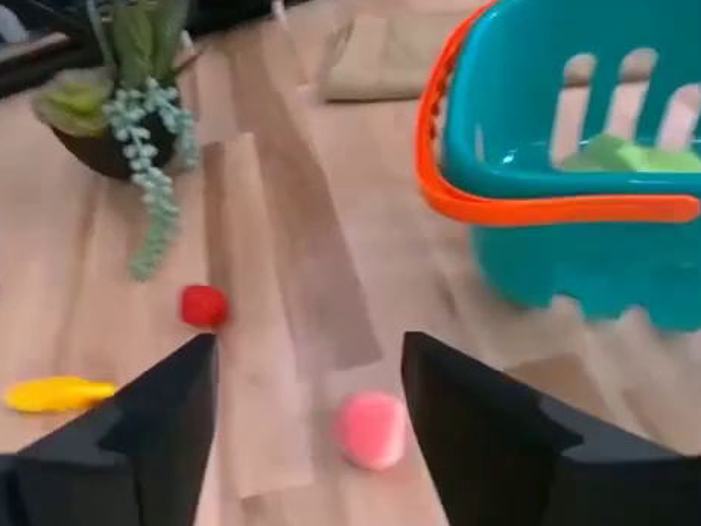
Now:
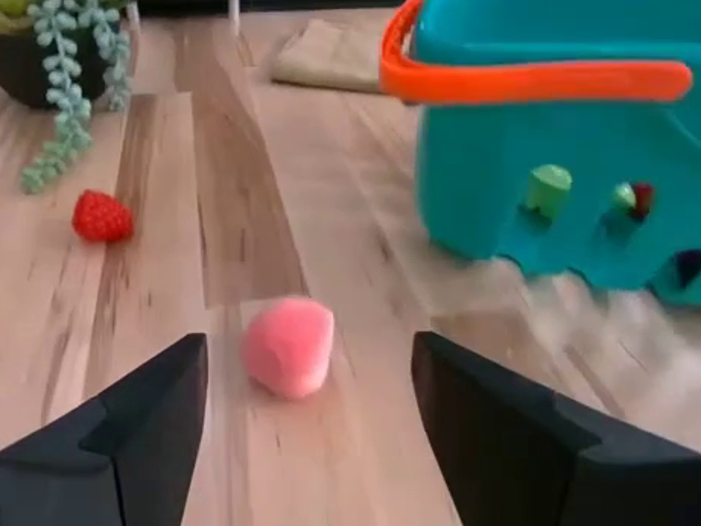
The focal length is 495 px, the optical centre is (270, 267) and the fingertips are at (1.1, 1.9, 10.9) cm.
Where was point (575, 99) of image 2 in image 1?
[597, 221]
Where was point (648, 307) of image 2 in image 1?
out of view
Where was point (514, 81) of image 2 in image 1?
[542, 210]
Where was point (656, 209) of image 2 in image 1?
[700, 283]
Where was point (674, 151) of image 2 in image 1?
out of view
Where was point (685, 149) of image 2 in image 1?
out of view
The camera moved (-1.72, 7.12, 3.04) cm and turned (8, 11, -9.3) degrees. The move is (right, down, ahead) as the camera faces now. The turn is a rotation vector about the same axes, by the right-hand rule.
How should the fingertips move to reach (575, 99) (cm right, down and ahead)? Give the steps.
Match in image 1: (597, 221)
Lens distortion: small
Corrected for the turn = (597, 221) rotated by (-8, -11, 9.3) degrees = (473, 332)
Shift in y = 332 - 99 = 233 px
Pixels from centre = 332 - 267 = 65 px
Depth = (focal length * move down - pixels from centre * move ahead) / shift = (495 * 7.12 - 65 * 3.04) / 233 = (3524.4 - 197.6) / 233 = 3326.8 / 233 = 14.3 cm
Right of the camera = (x - centre x) * depth / focal length = (575 - 270) * 14.3 / 495 = 8.8 cm
Down from the camera = (y - centre y) * depth / focal length = (99 - 267) * 14.3 / 495 = -4.9 cm
Offset = (right, down, depth) - fingertips = (8.8, -4.9, 14.3) - (1.1, 1.9, 10.9) = (7.7, -6.8, 3.4) cm
Would the fingertips close on that exact spot? no
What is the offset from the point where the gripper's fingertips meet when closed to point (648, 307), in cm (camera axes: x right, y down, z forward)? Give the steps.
Match in image 1: out of view, so can't triangulate
Depth by eye: about 19.9 cm
Right of the camera: about 15.4 cm
Down from the camera: about 1.6 cm
Offset = (right, down, depth) - fingertips = (15.4, 1.6, 19.9) - (1.1, 1.9, 10.9) = (14.3, -0.3, 9.0) cm
Would the fingertips close on that exact spot? no
